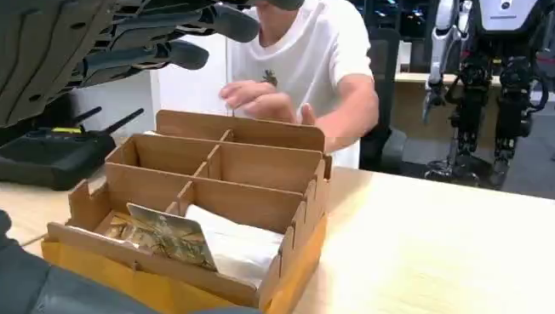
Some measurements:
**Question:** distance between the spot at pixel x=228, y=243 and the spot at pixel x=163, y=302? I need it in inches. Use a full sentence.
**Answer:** The actual distance between the spot at pixel x=228, y=243 and the spot at pixel x=163, y=302 is close to 2.5 inches.

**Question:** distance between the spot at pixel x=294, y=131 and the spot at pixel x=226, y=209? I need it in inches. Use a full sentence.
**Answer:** The actual distance between the spot at pixel x=294, y=131 and the spot at pixel x=226, y=209 is close to 3.9 inches.

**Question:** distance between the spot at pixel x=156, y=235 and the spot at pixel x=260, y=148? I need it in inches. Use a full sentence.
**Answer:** The actual distance between the spot at pixel x=156, y=235 and the spot at pixel x=260, y=148 is close to 5.2 inches.

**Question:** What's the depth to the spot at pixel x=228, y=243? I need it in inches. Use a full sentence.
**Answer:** The distance between the lens and the spot at pixel x=228, y=243 is 10.5 inches.

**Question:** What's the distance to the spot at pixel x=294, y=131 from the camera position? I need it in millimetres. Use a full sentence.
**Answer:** The distance from the camera to the spot at pixel x=294, y=131 is 345 millimetres.

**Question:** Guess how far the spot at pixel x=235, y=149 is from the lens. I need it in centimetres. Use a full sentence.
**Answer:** In camera coordinates, the spot at pixel x=235, y=149 has a depth of 34.4 centimetres.

